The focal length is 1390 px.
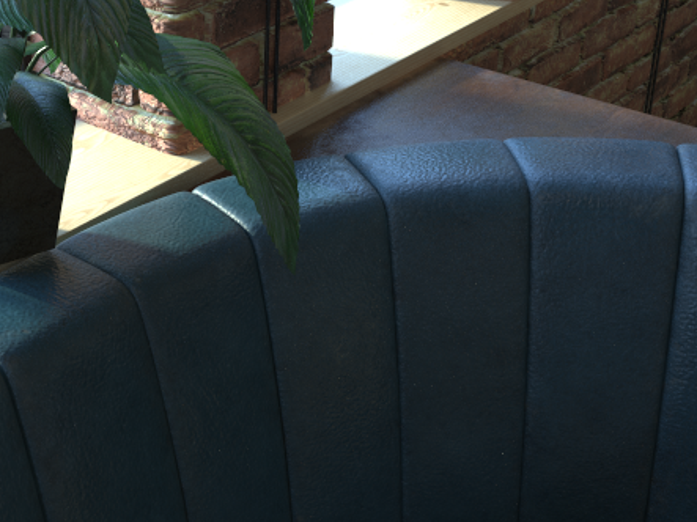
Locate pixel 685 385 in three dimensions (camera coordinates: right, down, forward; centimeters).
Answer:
(37, 14, 168)

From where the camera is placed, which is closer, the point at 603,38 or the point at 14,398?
the point at 14,398

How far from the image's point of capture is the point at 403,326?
1.61 metres

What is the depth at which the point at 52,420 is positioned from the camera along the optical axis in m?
1.30

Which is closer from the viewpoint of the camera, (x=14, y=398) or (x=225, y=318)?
(x=14, y=398)

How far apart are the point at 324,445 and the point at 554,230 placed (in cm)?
35

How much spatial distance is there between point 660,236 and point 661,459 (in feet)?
0.88

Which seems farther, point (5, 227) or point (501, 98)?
point (501, 98)

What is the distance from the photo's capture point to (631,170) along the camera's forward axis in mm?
1658

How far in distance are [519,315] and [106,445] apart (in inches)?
21.0

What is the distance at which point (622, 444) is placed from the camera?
5.60 ft

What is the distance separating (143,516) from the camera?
4.62 feet

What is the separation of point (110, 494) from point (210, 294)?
9.0 inches

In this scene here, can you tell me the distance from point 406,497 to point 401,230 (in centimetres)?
32

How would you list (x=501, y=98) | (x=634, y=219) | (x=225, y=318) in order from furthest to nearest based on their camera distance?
(x=501, y=98) → (x=634, y=219) → (x=225, y=318)

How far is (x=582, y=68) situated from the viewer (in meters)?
2.52

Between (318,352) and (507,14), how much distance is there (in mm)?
799

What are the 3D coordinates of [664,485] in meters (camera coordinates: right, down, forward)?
(0.36, 0.25, 1.73)

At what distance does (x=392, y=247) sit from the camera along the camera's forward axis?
1.59m

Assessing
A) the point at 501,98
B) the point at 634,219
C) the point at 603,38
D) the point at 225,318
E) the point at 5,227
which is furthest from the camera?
the point at 603,38

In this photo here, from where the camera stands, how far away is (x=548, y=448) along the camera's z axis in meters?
1.71

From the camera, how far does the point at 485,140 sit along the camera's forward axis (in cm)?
171

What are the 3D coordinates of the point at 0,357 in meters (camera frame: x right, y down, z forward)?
(-0.32, 0.09, 1.27)
